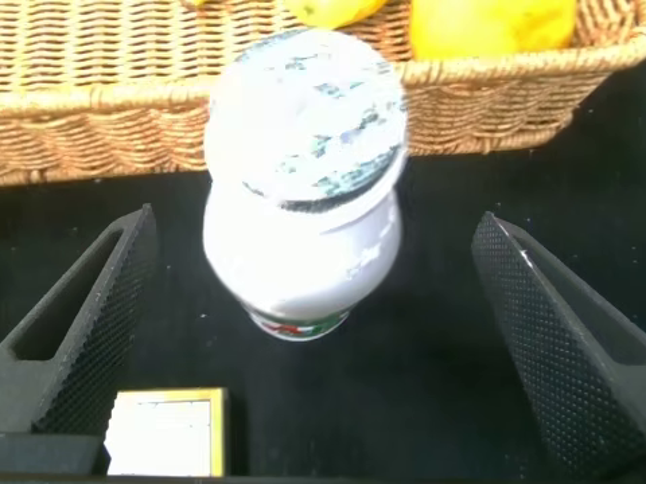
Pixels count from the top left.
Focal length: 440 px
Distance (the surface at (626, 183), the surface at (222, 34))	21.3 centimeters
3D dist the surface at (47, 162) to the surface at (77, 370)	15.6 centimeters
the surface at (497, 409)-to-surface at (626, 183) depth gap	3.1 centimeters
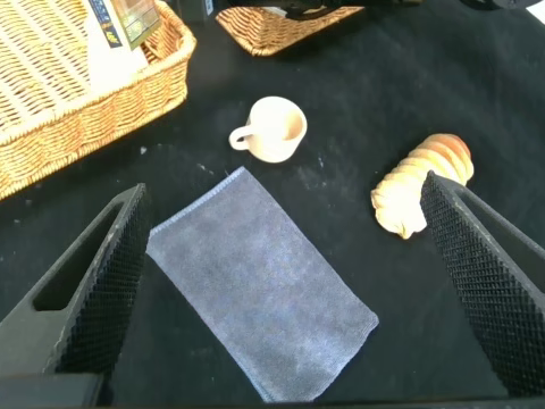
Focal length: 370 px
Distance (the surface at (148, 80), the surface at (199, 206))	11.2 centimeters
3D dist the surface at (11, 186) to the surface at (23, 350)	26.6 centimeters
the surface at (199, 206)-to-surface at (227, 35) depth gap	10.8 centimeters
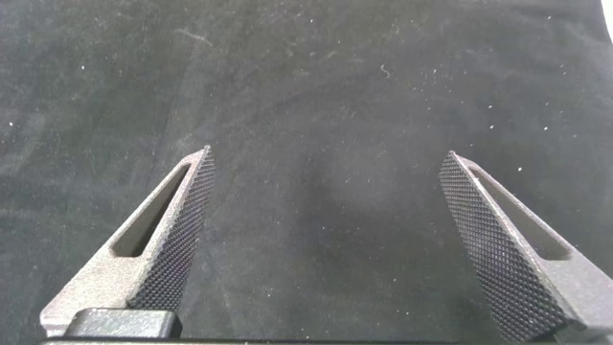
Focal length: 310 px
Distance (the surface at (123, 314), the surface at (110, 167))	16.5 centimeters
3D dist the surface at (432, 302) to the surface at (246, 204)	12.7 centimeters
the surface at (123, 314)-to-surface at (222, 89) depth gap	15.9 centimeters
